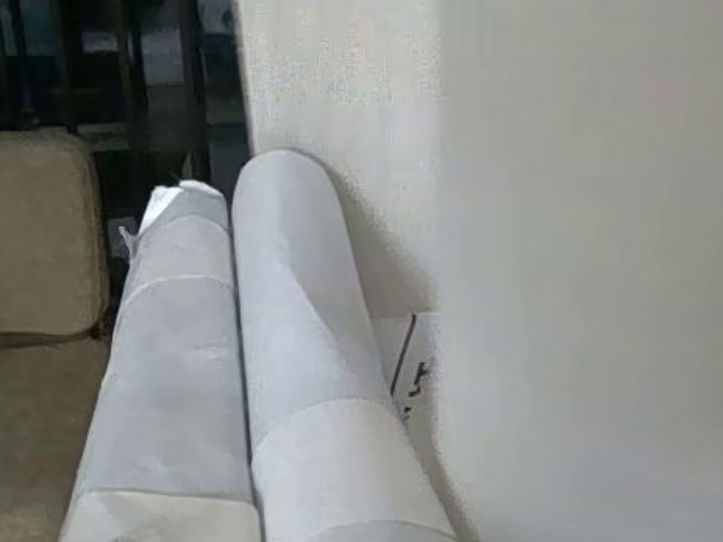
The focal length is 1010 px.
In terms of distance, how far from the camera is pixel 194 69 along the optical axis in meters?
2.022

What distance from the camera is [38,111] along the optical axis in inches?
80.69

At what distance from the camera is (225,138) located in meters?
2.073

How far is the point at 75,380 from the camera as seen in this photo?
179.8 cm

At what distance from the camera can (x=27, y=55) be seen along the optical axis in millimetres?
1983

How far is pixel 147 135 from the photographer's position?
208.8 cm
